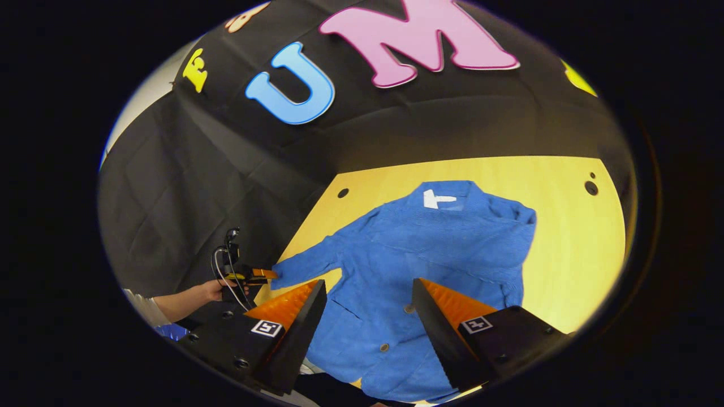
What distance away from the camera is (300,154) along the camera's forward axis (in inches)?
28.70

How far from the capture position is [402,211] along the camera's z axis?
482 millimetres

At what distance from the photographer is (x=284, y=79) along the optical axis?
369 mm

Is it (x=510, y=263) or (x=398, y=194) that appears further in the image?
(x=398, y=194)

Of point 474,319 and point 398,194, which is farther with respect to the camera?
point 398,194

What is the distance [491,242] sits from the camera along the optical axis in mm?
279

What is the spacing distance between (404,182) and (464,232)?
298mm

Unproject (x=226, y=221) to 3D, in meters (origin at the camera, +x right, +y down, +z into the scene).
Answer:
(-0.777, 0.085, 0.814)

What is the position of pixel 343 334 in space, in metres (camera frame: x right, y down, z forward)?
(-0.044, 0.315, 0.302)

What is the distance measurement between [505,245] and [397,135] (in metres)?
0.45

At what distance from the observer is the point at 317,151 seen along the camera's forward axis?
69.5 centimetres

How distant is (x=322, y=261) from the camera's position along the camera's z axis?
1.686 feet

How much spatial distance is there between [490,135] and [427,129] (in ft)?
0.61

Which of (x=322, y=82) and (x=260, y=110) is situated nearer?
(x=322, y=82)

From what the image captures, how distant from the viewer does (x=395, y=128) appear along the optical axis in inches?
18.97

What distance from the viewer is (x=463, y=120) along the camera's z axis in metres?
0.36

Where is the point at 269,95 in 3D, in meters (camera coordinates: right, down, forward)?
(-0.301, -0.412, 0.414)

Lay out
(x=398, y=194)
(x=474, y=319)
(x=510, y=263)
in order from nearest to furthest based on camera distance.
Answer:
1. (x=474, y=319)
2. (x=510, y=263)
3. (x=398, y=194)

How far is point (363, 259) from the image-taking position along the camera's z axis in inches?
17.23

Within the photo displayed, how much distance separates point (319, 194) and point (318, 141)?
435mm

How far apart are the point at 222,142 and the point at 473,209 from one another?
105.0cm

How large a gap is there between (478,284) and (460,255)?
0.08m

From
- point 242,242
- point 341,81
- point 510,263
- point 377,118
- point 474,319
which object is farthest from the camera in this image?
point 242,242
